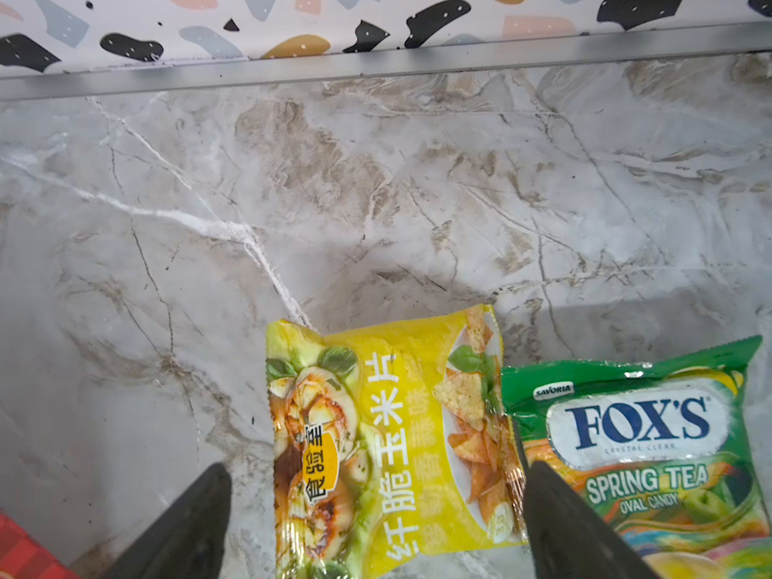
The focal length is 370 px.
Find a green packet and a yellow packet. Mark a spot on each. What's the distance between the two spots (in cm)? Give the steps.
Green packet: pixel (636, 430), depth: about 19.8 cm
Yellow packet: pixel (399, 478), depth: about 18.1 cm
Gap in the image plane: about 13.0 cm
Depth gap = 19.8 - 18.1 = 1.7 cm
Total distance = sqrt(gap in the image plane^2 + depth gap^2) = sqrt(13.0^2 + 1.7^2) = 13.1 cm
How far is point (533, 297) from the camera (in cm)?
24.1
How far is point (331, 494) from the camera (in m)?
0.174
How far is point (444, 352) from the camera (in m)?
0.200
